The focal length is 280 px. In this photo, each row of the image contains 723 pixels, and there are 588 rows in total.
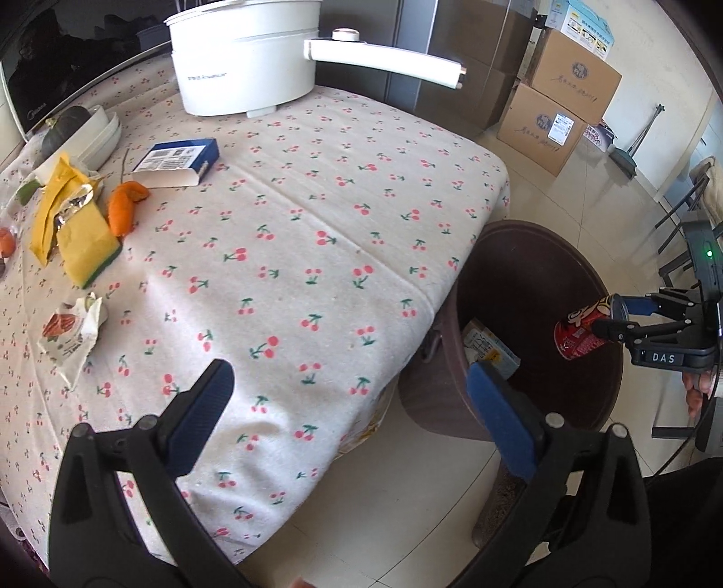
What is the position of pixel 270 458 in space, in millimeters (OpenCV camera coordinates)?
(-43, 96, 127)

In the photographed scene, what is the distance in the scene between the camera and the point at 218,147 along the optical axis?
25.2 cm

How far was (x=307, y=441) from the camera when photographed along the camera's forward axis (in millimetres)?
133

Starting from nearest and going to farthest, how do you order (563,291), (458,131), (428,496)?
(563,291), (428,496), (458,131)

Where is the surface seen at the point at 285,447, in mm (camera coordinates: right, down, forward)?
(-35, 88, 129)

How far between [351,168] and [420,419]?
0.369m

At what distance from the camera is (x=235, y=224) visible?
207 mm

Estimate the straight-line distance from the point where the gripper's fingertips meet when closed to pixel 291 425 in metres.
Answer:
0.051

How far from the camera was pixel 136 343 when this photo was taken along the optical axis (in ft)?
0.517

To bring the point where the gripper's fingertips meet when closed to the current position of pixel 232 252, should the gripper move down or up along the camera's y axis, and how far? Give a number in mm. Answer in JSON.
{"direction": "up", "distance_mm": 58}

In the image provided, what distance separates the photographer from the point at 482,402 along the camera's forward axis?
0.091 meters

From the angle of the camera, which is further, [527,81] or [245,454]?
[527,81]

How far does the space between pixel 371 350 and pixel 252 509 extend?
5.31 inches

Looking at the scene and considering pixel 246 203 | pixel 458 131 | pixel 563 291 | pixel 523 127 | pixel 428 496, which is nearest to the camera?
pixel 246 203

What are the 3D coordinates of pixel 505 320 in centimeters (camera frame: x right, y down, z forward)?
(26.7, 6.1, 42.0)

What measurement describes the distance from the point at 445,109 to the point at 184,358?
2.236 ft

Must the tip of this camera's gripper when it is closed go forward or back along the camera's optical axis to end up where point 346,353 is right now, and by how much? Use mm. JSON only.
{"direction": "forward", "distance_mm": 27}

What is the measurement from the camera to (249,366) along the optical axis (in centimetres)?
14.9

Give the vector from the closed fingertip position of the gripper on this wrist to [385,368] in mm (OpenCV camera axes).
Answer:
(21, 14, 26)

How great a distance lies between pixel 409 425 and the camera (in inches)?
16.87

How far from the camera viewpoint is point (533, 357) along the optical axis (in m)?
0.385

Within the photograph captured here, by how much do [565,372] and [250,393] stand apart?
16.26 inches

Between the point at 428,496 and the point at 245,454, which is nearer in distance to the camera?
the point at 245,454

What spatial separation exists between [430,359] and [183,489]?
0.238 metres

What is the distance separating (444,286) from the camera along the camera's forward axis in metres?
0.192

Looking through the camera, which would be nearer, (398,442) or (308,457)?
(308,457)

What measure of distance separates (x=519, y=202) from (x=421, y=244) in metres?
0.768
